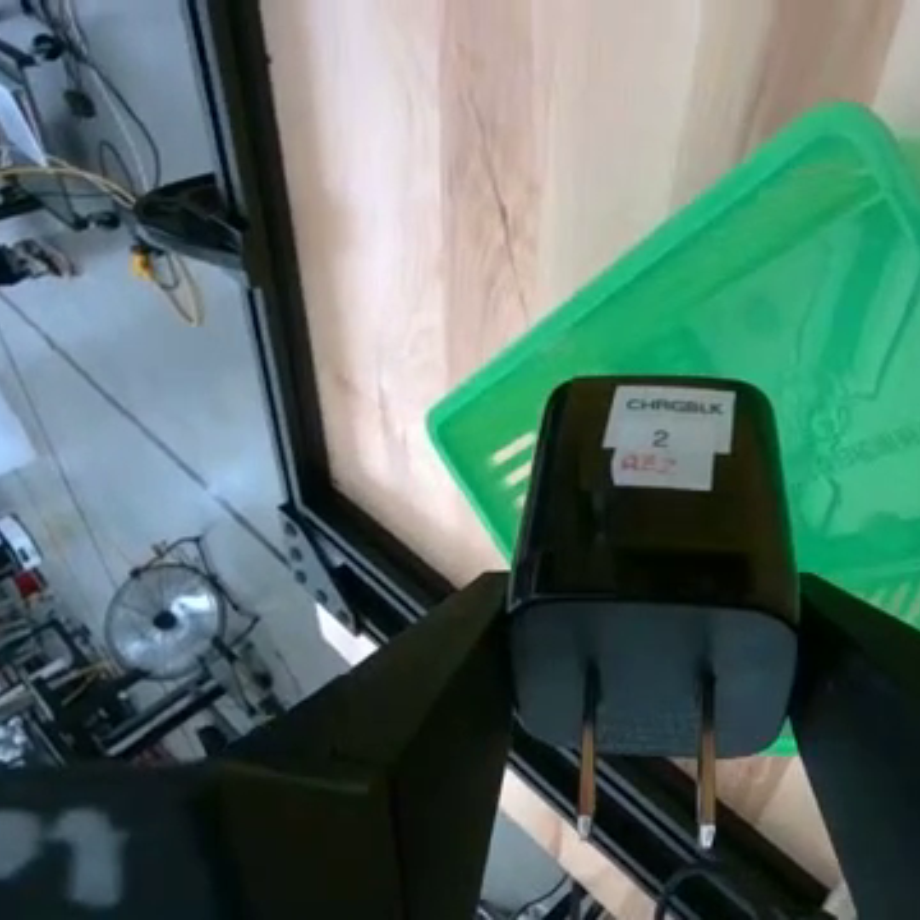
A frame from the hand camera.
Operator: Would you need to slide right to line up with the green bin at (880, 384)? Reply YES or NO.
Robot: YES.
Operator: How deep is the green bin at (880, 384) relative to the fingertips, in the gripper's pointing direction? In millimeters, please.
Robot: 97 mm.
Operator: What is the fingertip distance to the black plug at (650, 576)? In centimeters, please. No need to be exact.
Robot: 2 cm.
